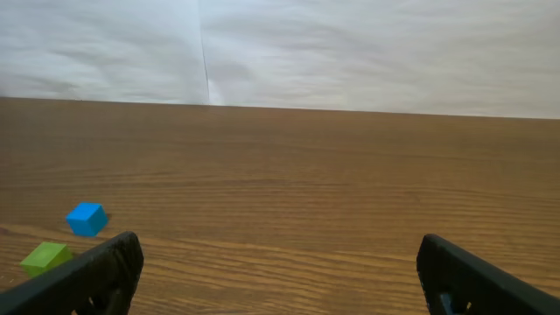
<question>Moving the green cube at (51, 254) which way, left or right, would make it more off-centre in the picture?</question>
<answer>left</answer>
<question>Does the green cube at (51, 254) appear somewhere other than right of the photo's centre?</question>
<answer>yes</answer>
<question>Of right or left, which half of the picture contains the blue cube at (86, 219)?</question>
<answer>left</answer>
